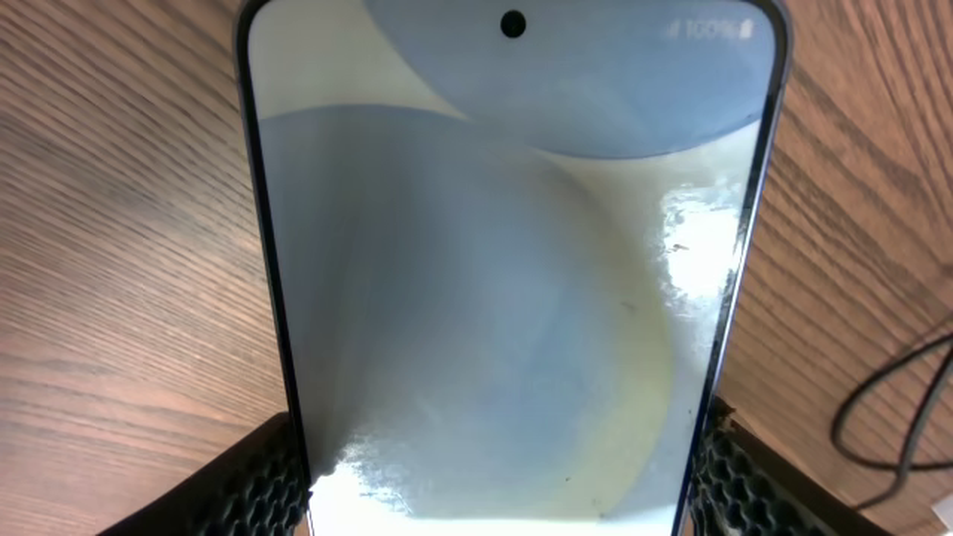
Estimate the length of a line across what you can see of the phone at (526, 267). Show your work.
Physical size ≈ 7.5 cm
Endpoints: (267, 267), (742, 267)
Size in pixels = 742 − 267 = 475 px
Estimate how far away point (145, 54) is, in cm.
13.5
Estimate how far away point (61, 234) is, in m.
0.16
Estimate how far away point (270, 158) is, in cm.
7.1
